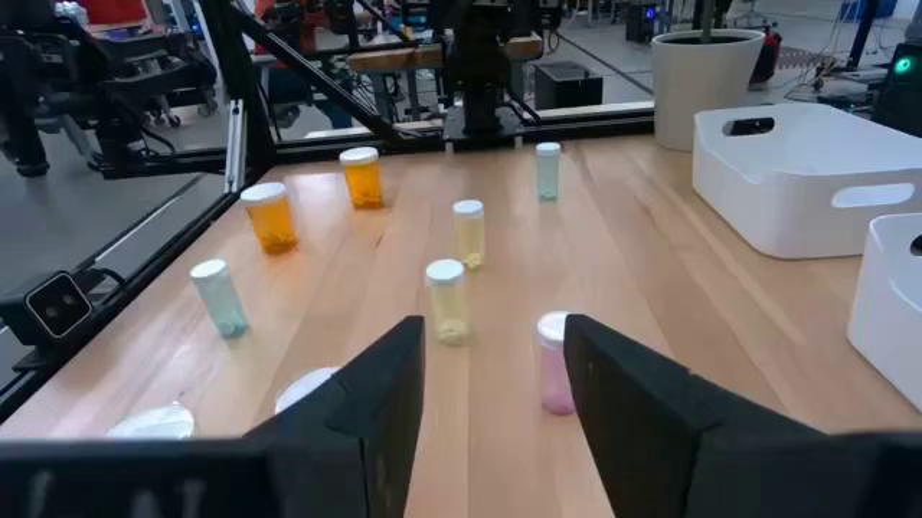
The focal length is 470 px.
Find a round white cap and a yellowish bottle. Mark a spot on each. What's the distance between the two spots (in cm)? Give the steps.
Round white cap: pixel (264, 193), depth ≈ 47.4 cm
Yellowish bottle: pixel (468, 209), depth ≈ 40.3 cm
Gap in the image plane ≈ 20.8 cm
Depth gap = 47.4 - 40.3 = 7.1 cm
Total distance = √(gap in the image plane² + depth gap²) = √(20.8² + 7.1²) = 22.0 cm
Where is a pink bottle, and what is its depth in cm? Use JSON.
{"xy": [558, 405], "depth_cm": 27.8}
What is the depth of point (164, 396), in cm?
32.9
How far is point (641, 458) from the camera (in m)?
0.07
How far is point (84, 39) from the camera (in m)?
0.73
